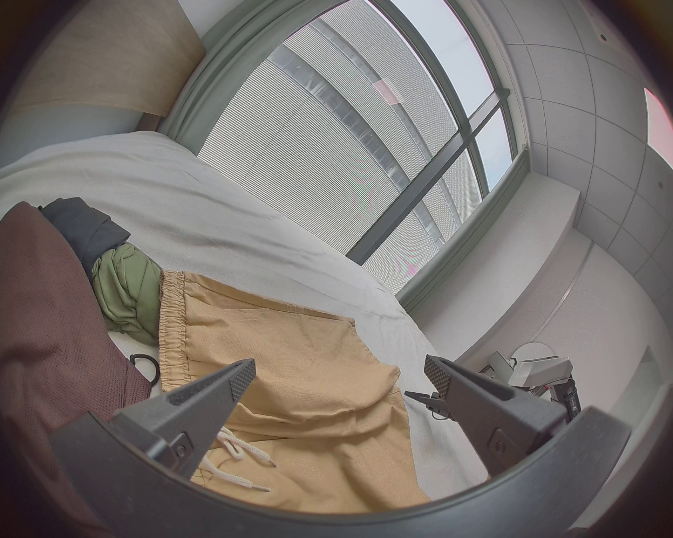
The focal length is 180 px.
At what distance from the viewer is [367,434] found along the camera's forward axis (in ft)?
0.740

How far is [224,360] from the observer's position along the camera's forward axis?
154 mm

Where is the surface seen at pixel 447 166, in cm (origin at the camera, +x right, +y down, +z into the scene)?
(93.4, -86.6, 126.2)

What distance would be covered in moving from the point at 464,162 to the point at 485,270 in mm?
1188

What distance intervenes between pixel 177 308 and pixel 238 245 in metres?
0.293

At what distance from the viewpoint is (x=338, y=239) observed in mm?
1482

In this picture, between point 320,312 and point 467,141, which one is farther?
point 467,141

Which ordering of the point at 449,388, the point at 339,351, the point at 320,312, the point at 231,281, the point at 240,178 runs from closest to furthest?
the point at 449,388
the point at 231,281
the point at 339,351
the point at 320,312
the point at 240,178

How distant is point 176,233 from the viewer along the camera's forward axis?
281 mm

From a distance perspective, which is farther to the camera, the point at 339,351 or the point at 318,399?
the point at 339,351

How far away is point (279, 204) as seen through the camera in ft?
3.706

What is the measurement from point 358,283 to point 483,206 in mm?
1756

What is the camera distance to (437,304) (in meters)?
1.934

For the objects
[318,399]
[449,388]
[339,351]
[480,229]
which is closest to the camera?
[449,388]

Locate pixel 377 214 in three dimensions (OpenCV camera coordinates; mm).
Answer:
(350, -466, 1485)

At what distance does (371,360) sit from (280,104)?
4.245 ft

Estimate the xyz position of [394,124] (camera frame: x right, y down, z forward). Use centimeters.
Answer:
(42.2, -105.2, 106.7)

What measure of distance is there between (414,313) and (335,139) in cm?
197.1

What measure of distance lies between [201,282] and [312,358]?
0.231 metres

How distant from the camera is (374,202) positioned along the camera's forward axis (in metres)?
1.409

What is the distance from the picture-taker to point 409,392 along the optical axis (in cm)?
39.5

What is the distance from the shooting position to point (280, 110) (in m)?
0.808

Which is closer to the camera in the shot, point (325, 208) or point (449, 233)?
point (325, 208)
